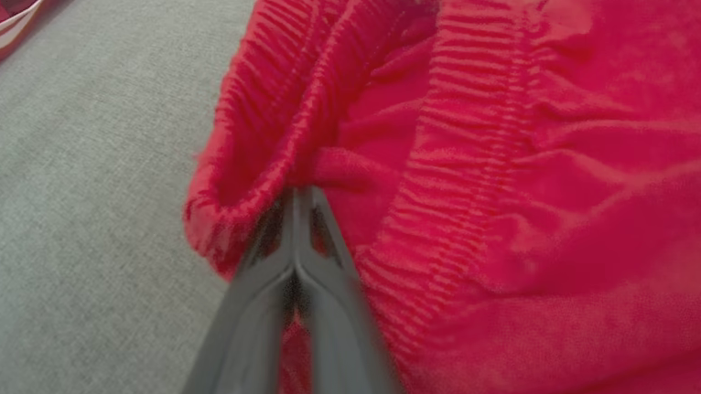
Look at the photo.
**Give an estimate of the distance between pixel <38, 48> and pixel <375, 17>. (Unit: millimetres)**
It comes to 237 mm.

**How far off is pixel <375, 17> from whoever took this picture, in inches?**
Pixel <375, 17> sits about 4.4 in away.

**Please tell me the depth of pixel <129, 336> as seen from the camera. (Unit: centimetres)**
I'd say 12.0 cm.

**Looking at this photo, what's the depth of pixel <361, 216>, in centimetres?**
10.4 cm or so.

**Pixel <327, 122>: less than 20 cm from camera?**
yes

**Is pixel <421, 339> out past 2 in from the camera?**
yes

